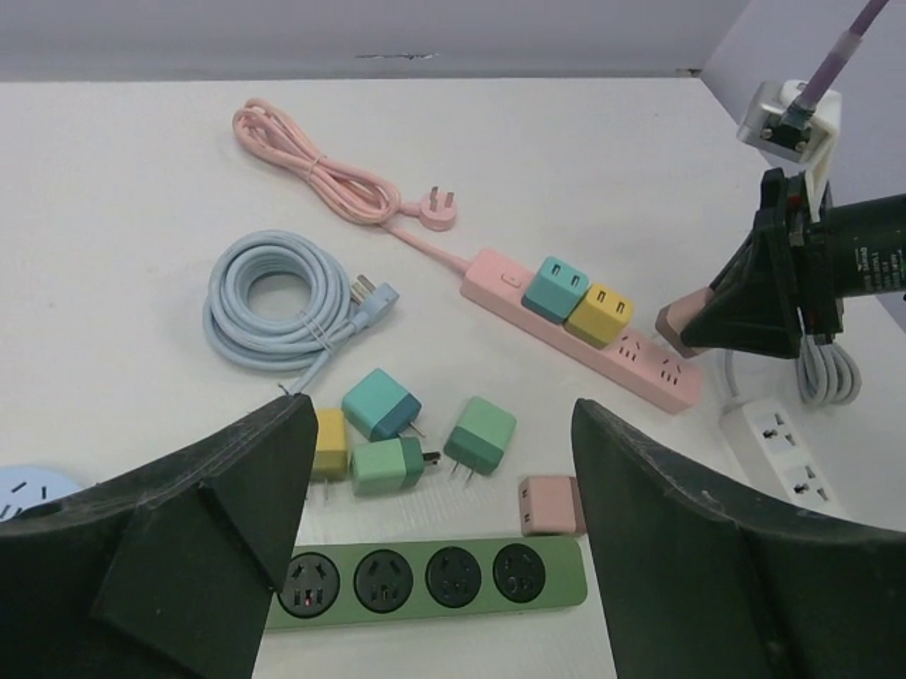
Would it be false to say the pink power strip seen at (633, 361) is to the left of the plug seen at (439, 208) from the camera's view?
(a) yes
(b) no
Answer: a
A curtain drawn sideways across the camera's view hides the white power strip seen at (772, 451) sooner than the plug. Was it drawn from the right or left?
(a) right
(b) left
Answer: a
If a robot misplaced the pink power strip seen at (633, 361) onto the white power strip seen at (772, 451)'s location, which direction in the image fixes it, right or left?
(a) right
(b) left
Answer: b
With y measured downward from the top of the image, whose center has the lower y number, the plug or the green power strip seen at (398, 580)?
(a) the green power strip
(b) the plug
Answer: b
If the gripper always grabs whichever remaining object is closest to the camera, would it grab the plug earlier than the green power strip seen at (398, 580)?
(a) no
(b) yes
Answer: a
